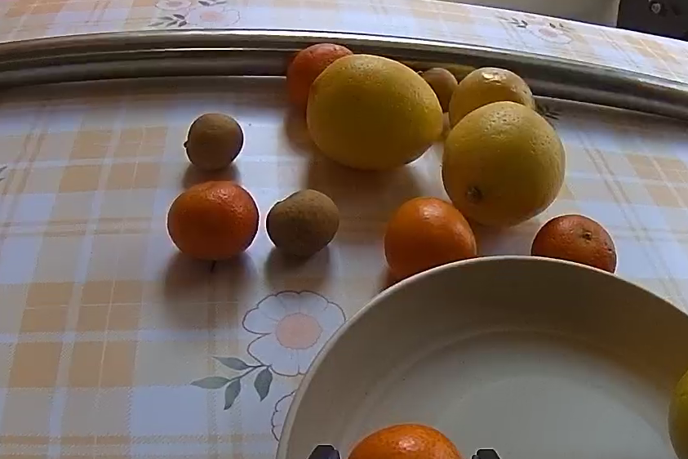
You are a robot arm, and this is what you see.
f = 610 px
which is longer irl, the kiwi at x=306, y=220 or the big lemon at x=374, y=117
Answer:
big lemon
What horizontal direction, left or right, takes the kiwi at x=306, y=220 to the plate at x=551, y=363 in this picture?
Answer:
right
Is the plate at x=551, y=363 positioned on the right or on the left of the big lemon at x=374, y=117, as seen in the image?
Answer:
right
For the big lemon at x=374, y=117 to reach the kiwi at x=306, y=220, which vertical direction in the image does it need to move?
Answer:
down
To drag the plate at x=551, y=363 across to the big lemon at x=374, y=117, does it go up or down in the image?
Answer:
up
